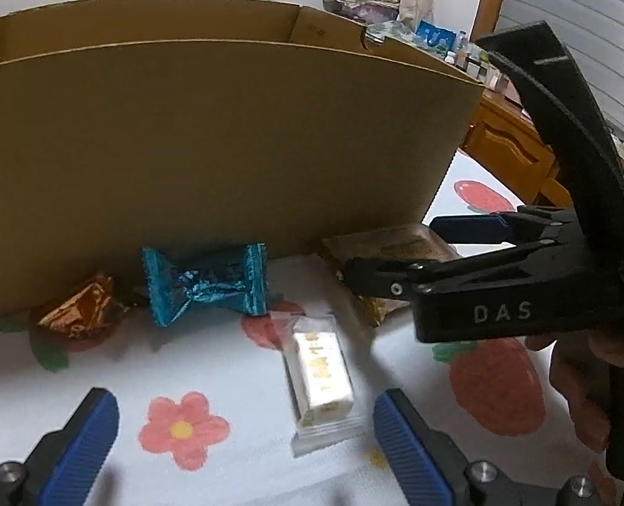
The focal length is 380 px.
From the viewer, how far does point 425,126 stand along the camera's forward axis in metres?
0.20

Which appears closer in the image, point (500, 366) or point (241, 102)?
point (241, 102)

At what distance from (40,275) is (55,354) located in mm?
38

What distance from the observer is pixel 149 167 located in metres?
0.14

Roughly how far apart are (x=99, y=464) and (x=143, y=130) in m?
0.11

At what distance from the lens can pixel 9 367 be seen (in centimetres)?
12.6

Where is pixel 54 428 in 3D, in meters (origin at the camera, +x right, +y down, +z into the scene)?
(-0.102, 0.070, 0.115)

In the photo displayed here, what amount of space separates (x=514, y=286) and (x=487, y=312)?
1.3cm

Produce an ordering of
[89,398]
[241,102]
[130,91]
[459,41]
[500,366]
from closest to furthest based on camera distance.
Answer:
1. [89,398]
2. [130,91]
3. [241,102]
4. [500,366]
5. [459,41]

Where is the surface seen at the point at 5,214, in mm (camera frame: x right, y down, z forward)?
(-117, -19, 112)

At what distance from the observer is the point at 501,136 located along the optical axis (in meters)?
1.26

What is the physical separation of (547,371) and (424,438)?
0.19 meters

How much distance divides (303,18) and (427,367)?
33.8cm

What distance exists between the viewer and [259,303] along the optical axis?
0.19 m

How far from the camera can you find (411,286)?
0.509ft

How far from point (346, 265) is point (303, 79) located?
0.317ft

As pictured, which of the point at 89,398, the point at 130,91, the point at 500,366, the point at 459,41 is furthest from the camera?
the point at 459,41

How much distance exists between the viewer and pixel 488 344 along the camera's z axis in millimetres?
217

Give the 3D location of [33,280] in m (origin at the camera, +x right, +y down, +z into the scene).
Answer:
(-0.127, 0.010, 0.141)

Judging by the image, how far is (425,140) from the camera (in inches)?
8.21

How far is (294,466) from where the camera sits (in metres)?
0.14

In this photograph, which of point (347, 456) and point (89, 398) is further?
point (347, 456)

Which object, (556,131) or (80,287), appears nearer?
(556,131)
